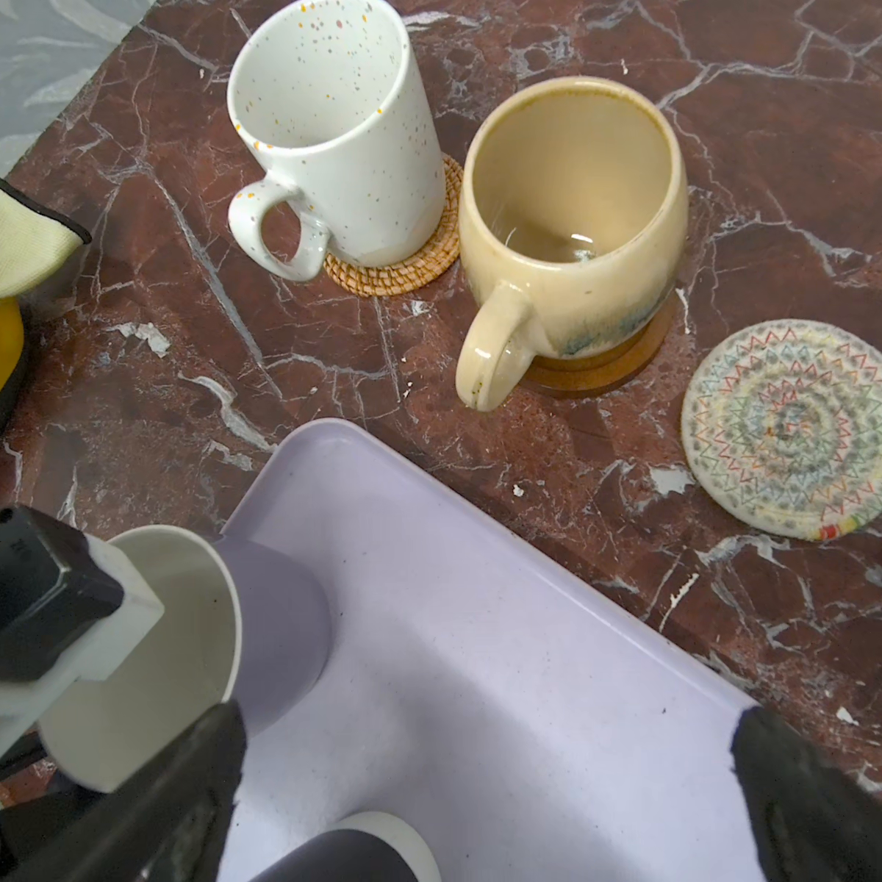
How far should the end effector advance along its axis to be level with the beige mug located at (x=575, y=173)?
Around 8.2 in forward.
camera view, up or down, to get the fingers pointed at the beige mug located at (x=575, y=173)
It's up.
fingertips to the brown wooden coaster located at (x=566, y=378), forward component along the tool axis only?
The brown wooden coaster located at (x=566, y=378) is 7.5 in ahead.
The beige mug located at (x=575, y=173), relative to the gripper: left side or right side?
It's right for the beige mug located at (x=575, y=173).
Operator question: is the brown wooden coaster located at (x=566, y=378) to the gripper's left in this view?
nope
